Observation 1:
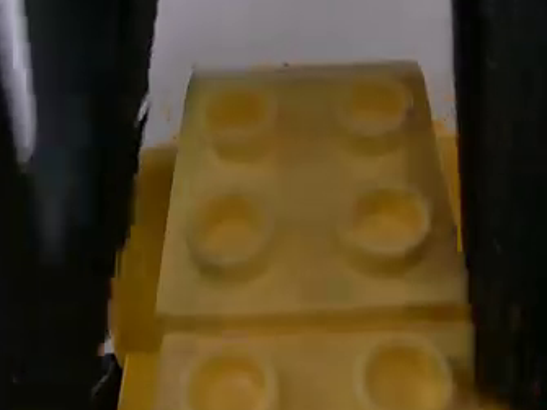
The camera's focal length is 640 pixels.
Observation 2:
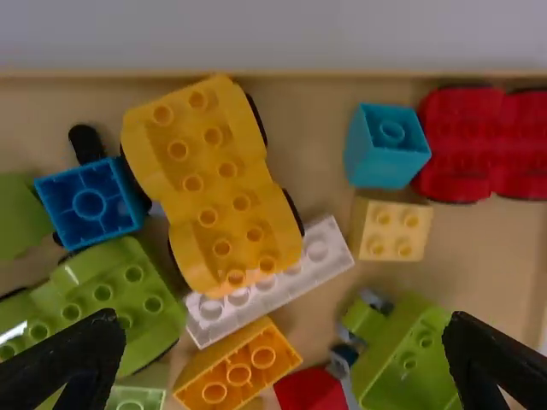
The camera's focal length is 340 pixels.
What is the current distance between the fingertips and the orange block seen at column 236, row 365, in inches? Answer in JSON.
{"value_in": 3.9}
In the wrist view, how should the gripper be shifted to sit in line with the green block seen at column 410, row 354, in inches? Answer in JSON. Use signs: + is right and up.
{"right_in": 3.1, "up_in": -3.8}
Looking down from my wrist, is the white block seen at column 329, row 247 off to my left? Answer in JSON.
{"value": false}
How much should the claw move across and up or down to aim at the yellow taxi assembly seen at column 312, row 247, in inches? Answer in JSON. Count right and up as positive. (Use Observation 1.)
{"right_in": -0.1, "up_in": 1.3}
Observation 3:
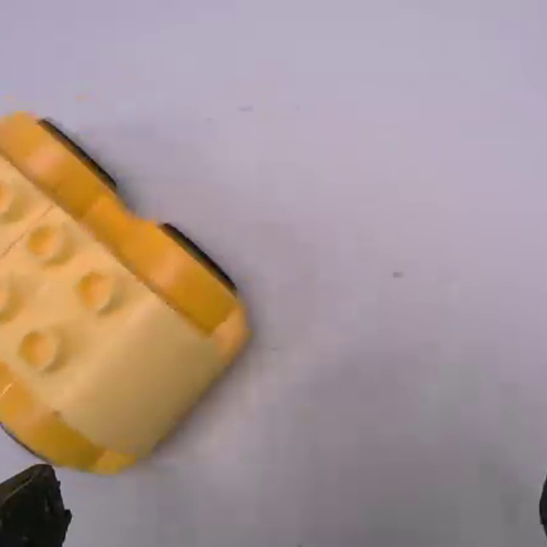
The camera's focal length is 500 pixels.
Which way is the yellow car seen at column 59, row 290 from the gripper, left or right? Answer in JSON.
{"value": "left"}
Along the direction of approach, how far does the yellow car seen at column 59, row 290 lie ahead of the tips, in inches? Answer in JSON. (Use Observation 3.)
{"value_in": 0.9}
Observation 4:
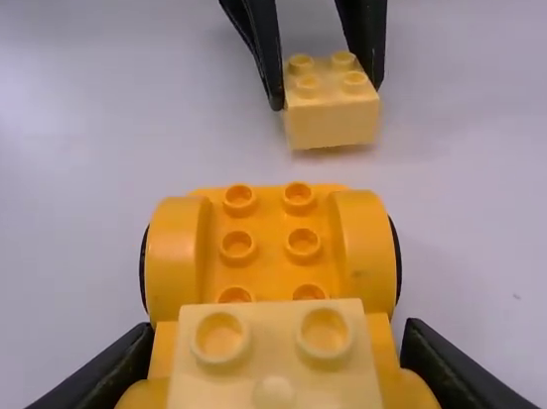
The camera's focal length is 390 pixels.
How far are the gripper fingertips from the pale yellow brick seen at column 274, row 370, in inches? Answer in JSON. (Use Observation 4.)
{"value_in": 1.3}
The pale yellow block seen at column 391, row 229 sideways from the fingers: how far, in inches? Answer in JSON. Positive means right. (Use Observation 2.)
{"right_in": 2.4}
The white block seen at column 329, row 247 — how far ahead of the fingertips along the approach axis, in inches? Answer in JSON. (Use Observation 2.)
{"value_in": 3.3}
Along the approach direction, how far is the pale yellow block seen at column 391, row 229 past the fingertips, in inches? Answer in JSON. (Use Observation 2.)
{"value_in": 3.5}
